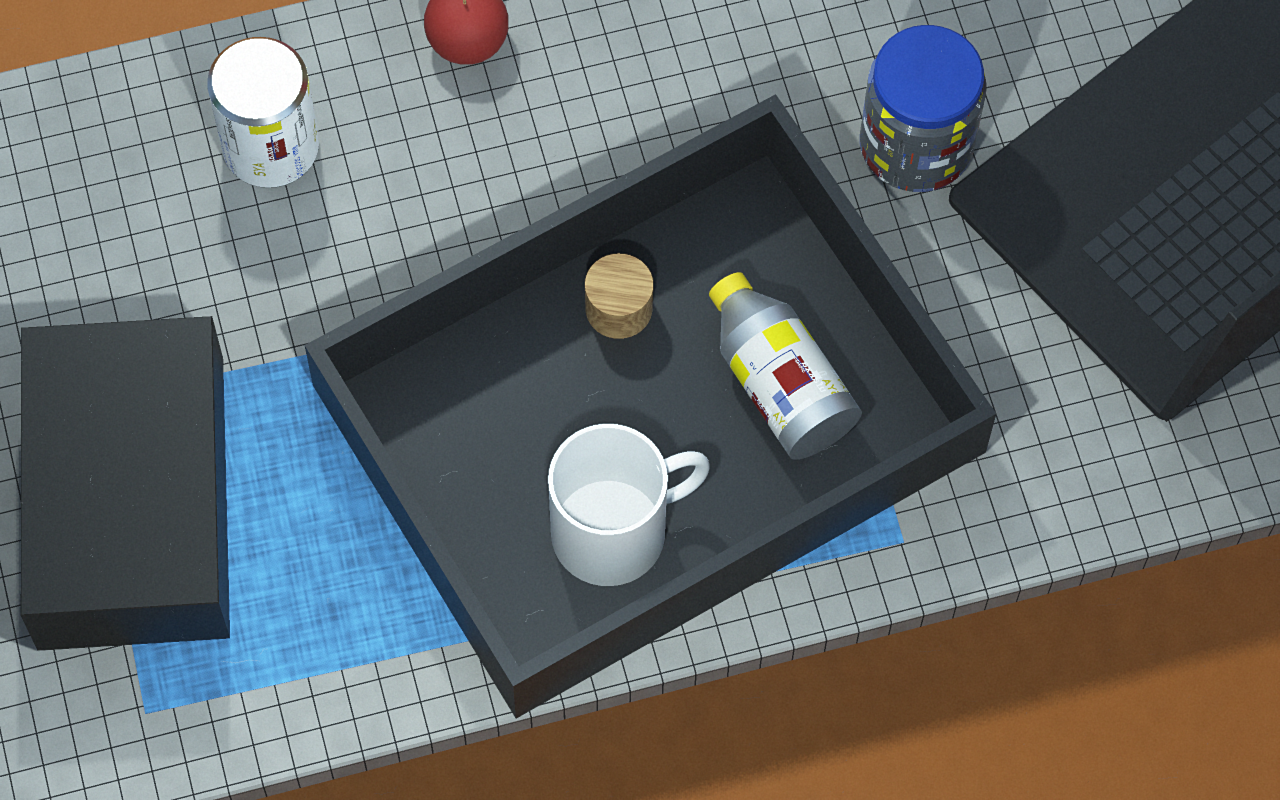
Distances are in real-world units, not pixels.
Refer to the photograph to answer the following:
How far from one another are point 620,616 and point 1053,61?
59.1 cm

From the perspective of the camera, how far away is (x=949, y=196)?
8.473 feet

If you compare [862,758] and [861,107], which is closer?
[861,107]

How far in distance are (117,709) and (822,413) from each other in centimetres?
54.6

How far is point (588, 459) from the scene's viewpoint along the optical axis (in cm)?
244.5

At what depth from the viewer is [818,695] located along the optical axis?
317.9 centimetres

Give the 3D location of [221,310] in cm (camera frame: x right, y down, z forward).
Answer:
(-31.3, -6.7, 255.0)

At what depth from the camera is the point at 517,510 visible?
2.49 meters

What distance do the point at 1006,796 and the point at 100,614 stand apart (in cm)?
106.5

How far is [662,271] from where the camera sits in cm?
256.2

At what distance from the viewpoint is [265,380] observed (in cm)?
252.8

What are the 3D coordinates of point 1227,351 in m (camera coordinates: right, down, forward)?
(0.417, -0.034, 2.416)

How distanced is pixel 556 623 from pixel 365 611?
13.8 cm

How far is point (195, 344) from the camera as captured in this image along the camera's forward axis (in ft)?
8.05

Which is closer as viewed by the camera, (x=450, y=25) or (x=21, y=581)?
(x=21, y=581)

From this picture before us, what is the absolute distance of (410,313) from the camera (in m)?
2.48

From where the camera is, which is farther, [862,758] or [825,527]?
[862,758]
